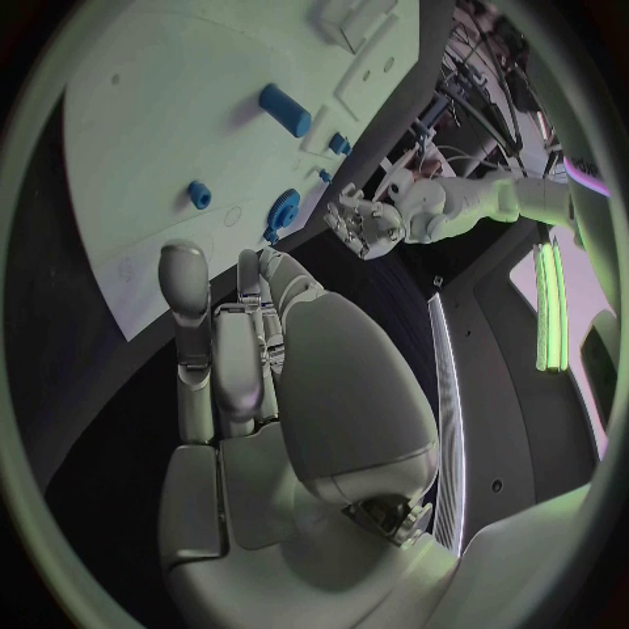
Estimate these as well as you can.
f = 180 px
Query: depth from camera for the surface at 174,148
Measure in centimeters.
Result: 7.2 centimeters
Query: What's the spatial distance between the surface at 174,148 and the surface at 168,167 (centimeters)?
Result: 1.1 centimeters
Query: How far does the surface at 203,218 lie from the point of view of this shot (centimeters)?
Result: 13.9 centimeters
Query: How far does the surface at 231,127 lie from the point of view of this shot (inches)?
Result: 3.7 inches
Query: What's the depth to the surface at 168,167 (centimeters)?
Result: 7.6 centimeters
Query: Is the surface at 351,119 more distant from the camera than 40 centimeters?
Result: no
